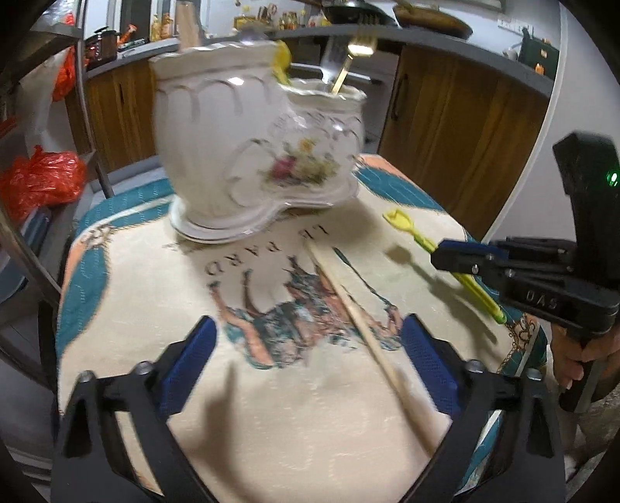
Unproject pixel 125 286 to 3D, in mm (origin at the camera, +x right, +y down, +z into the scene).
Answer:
(-146, 26, 150)

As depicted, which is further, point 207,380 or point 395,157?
point 395,157

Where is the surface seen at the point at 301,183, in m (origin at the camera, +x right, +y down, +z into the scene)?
(-0.005, -0.058, 0.192)

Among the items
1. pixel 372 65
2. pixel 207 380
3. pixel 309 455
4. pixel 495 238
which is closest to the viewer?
pixel 309 455

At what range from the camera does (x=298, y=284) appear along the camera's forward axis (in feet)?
0.57

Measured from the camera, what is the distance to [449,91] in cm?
39.7

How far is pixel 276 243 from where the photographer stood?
0.20 metres

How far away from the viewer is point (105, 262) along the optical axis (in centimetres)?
16.0

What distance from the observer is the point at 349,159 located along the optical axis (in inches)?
7.22

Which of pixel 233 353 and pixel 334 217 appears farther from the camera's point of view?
pixel 334 217

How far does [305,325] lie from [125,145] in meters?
1.56

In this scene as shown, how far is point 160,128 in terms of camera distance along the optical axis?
0.11m

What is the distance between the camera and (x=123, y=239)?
17.8cm

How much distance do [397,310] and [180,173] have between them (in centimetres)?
17.9

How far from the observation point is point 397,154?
0.63 m

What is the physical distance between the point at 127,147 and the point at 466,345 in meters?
1.67

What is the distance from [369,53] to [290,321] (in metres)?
0.26
